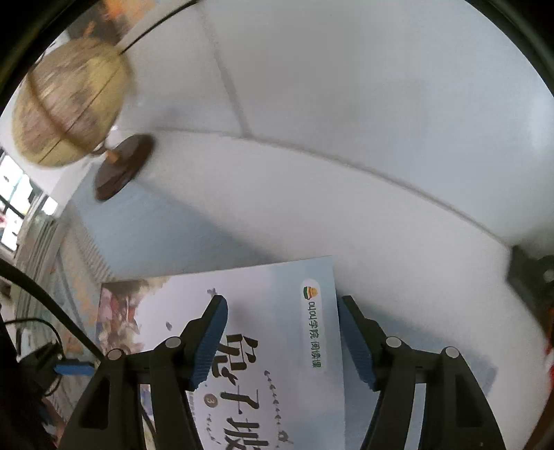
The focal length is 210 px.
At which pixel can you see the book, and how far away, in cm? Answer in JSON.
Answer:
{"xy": [277, 346], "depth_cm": 11.9}

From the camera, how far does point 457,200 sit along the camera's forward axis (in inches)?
5.06

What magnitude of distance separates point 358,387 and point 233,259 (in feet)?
0.406

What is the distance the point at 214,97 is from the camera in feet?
0.553

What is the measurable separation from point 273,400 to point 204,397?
4.9 centimetres

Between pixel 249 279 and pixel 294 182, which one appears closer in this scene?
pixel 249 279

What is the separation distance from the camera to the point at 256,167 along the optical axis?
201 millimetres

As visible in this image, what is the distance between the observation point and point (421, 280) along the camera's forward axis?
121 millimetres

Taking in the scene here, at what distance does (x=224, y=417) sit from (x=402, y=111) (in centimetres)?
23.3

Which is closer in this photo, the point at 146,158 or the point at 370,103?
the point at 370,103

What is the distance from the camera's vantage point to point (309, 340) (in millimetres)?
117

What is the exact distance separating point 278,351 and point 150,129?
1.287 feet

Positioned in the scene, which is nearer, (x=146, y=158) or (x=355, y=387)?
(x=355, y=387)

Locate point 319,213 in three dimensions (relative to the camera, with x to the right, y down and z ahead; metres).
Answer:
(0.031, -0.025, 0.164)

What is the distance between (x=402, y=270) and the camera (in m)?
0.127

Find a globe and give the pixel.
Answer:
(69, 107)

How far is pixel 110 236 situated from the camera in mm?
205

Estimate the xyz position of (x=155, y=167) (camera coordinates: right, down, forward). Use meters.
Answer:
(-0.173, -0.108, 0.246)

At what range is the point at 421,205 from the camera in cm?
14.7
